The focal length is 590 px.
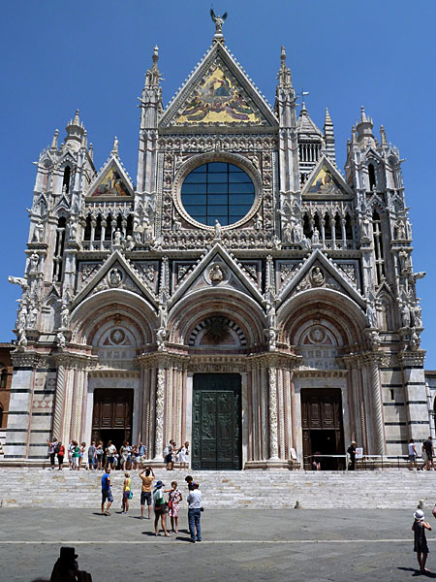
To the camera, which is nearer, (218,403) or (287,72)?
(218,403)

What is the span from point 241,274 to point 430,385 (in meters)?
21.3

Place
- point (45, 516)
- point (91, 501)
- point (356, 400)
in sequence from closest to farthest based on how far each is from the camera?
point (45, 516), point (91, 501), point (356, 400)

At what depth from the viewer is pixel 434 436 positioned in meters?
38.7

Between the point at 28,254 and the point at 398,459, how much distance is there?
59.2ft

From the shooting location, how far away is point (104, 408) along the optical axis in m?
25.5

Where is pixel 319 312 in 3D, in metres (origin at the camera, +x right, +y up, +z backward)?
(4.47, -0.96, -26.27)

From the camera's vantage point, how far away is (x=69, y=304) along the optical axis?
84.5 ft

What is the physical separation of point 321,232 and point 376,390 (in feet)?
25.3

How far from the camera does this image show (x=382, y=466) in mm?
23062

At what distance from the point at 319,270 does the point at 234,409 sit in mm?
7092

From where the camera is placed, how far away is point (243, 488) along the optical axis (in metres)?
18.6

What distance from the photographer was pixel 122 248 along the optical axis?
2673 centimetres

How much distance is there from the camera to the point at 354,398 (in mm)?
24812

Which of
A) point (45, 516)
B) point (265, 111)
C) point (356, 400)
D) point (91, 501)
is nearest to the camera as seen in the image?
point (45, 516)

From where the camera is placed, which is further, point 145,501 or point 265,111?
point 265,111

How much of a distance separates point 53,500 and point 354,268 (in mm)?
15819

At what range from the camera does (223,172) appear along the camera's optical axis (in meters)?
29.3

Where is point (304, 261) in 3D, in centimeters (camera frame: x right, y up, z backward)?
(382, 130, -2623)

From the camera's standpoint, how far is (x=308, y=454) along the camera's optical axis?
24766 mm

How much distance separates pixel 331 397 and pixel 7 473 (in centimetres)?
1325

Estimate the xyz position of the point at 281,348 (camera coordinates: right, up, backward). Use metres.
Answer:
(2.69, -2.44, -25.22)

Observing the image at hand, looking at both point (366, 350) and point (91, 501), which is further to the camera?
point (366, 350)
